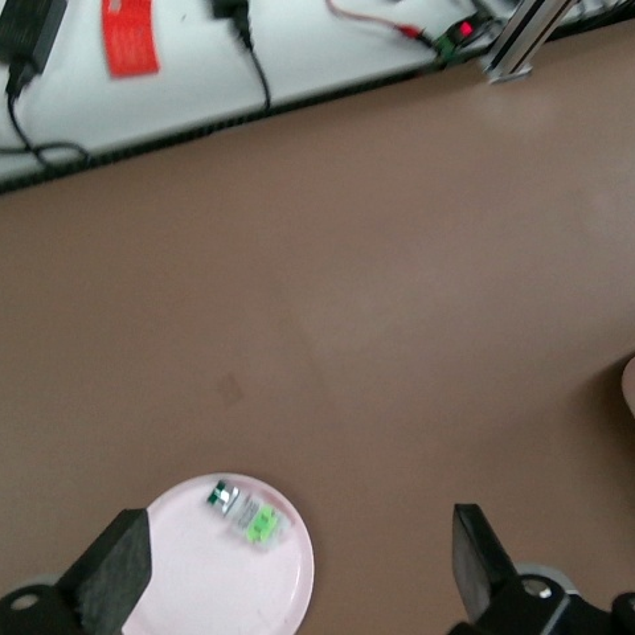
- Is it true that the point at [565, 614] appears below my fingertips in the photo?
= yes
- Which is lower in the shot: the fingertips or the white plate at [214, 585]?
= the white plate at [214, 585]
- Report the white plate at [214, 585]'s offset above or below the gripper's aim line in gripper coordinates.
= down: 222 mm
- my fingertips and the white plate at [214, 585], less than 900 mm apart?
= yes
